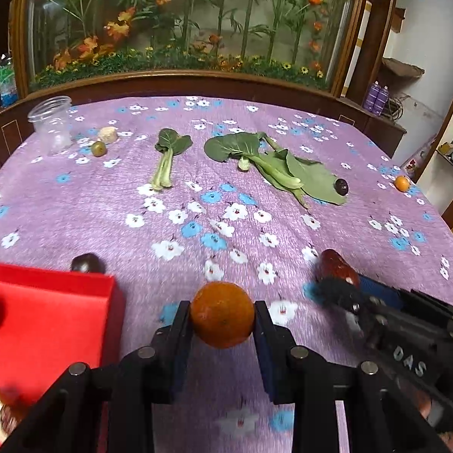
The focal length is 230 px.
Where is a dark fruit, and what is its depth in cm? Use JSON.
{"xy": [85, 263], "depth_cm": 16.1}
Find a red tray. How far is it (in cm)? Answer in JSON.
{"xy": [57, 319], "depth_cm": 14.4}
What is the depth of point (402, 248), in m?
0.254
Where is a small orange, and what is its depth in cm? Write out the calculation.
Pixel: (222, 315)
Endpoints: (190, 315), (254, 315)
Span in pixels = 254 − 190 = 64 px
True span ≈ 3.0 cm
Depth = focal length × true span / span in pixels = 230 × 3.0 / 64 = 10.8 cm
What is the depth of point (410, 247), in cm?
26.1
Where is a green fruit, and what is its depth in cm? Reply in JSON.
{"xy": [97, 148], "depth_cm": 28.2}
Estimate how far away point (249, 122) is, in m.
0.430
